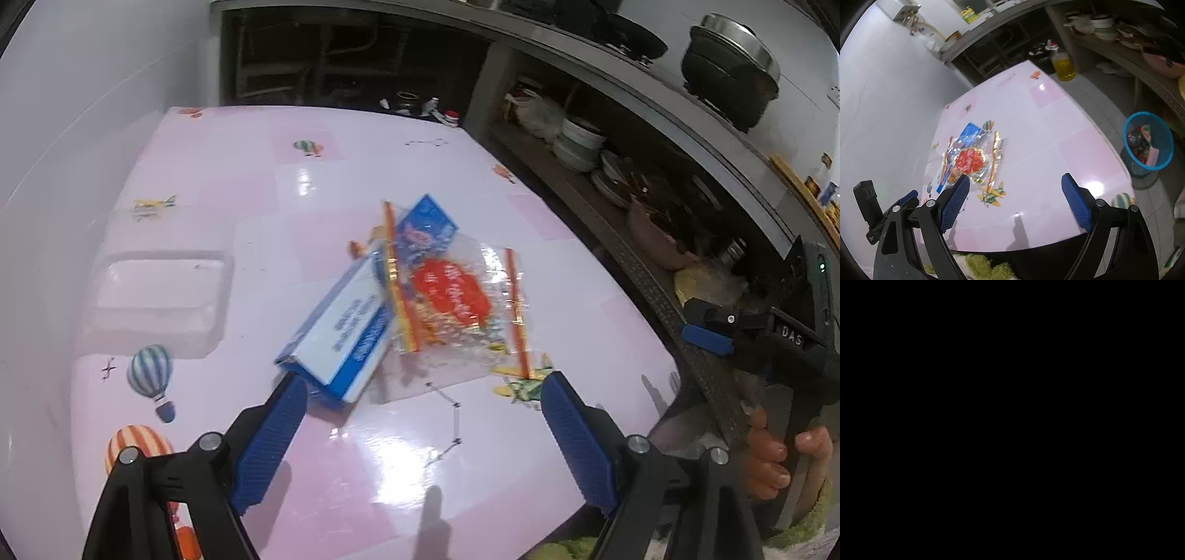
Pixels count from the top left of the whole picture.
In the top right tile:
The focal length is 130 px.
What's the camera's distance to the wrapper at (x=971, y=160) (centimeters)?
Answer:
~28.1 centimeters
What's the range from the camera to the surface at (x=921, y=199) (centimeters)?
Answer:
~37.8 centimeters
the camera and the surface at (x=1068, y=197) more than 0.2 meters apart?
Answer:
No
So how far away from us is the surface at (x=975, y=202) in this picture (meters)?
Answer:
~0.242 meters
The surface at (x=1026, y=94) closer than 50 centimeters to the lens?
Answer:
Yes
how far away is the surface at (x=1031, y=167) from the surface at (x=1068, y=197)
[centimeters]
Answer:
~13.1 centimeters
